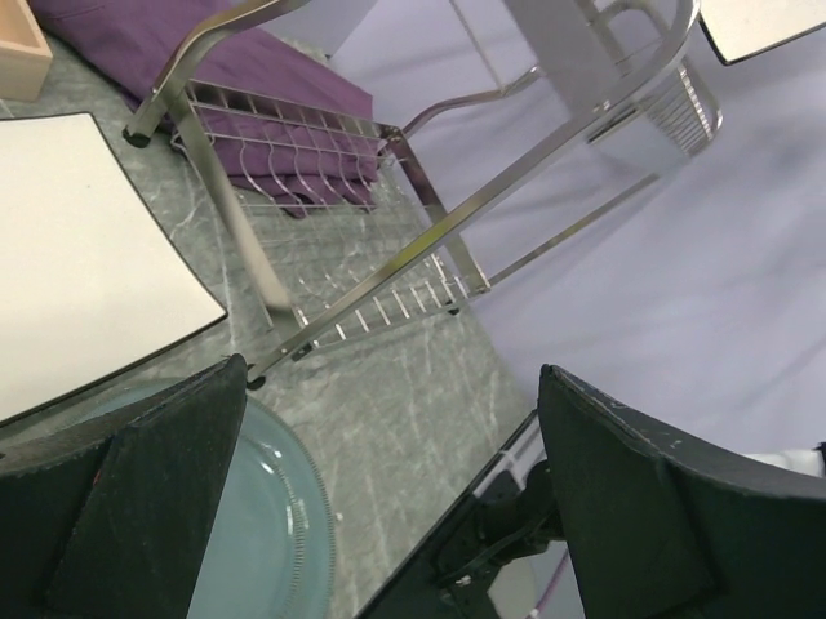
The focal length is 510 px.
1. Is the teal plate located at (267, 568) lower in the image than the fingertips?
yes
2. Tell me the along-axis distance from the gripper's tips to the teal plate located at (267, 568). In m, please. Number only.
0.007
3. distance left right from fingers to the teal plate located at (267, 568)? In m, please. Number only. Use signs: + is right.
-0.100
